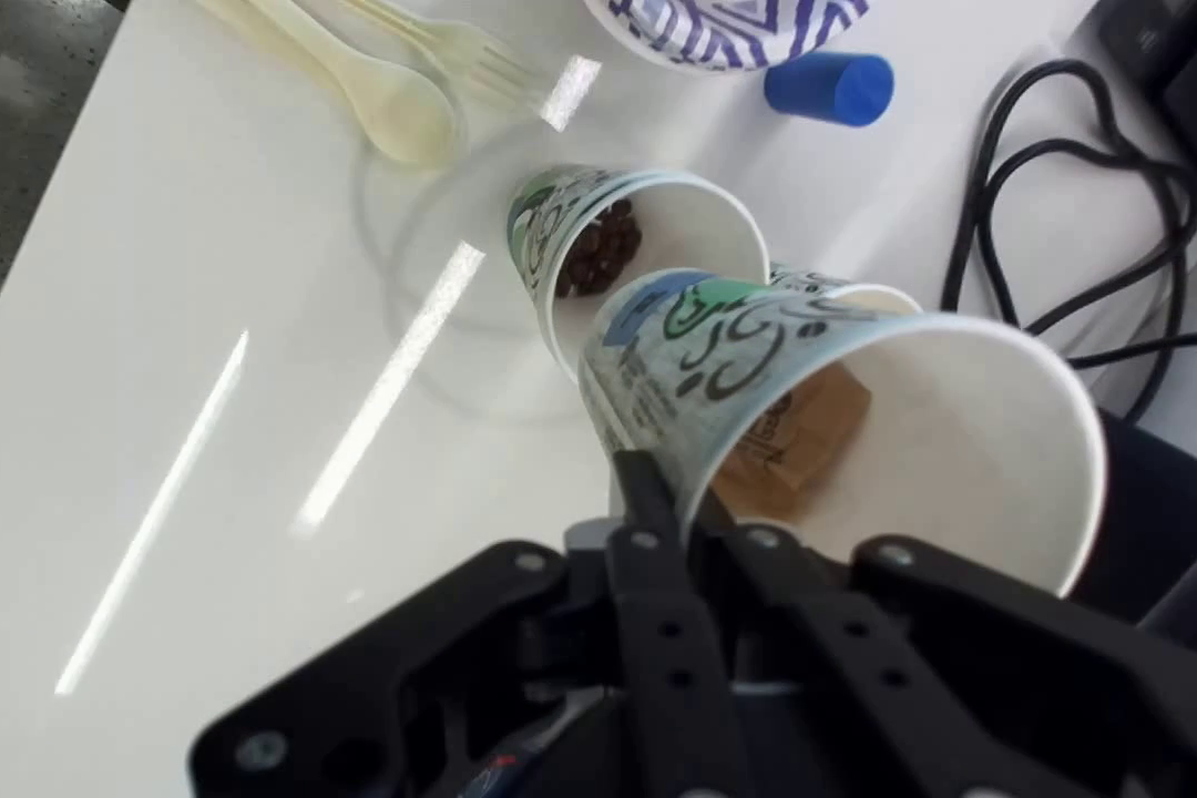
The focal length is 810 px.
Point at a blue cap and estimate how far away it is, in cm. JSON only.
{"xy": [830, 89], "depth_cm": 34.9}
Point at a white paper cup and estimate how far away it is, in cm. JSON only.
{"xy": [750, 366], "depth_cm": 14.9}
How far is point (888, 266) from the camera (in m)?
0.457
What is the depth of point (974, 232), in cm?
45.7
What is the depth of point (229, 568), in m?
0.441
